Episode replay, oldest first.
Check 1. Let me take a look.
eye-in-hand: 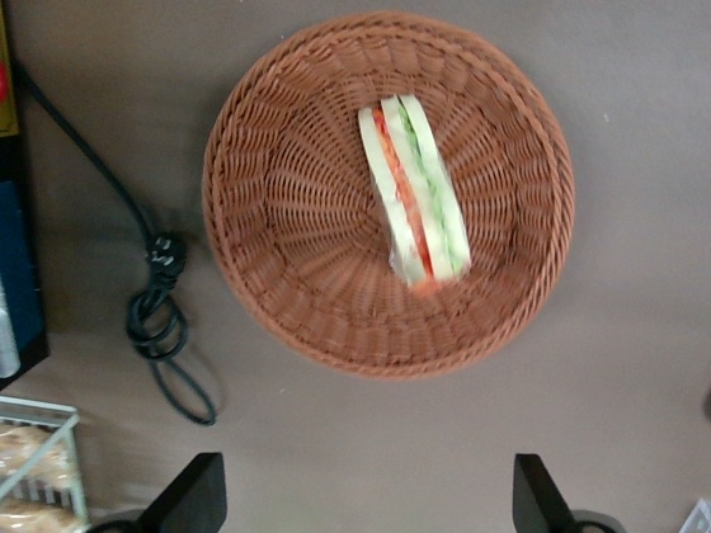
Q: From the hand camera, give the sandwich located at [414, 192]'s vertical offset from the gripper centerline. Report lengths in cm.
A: up 9.9
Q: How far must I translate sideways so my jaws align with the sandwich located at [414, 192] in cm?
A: right 1.7
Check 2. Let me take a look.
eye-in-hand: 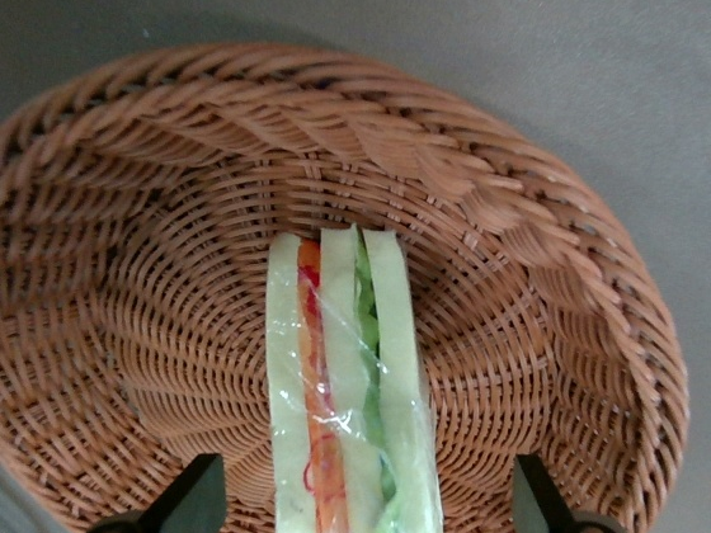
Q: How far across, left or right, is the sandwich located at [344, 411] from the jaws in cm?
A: left 0.9
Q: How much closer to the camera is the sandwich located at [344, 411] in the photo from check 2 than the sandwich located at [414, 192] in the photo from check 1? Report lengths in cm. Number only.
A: 18.6
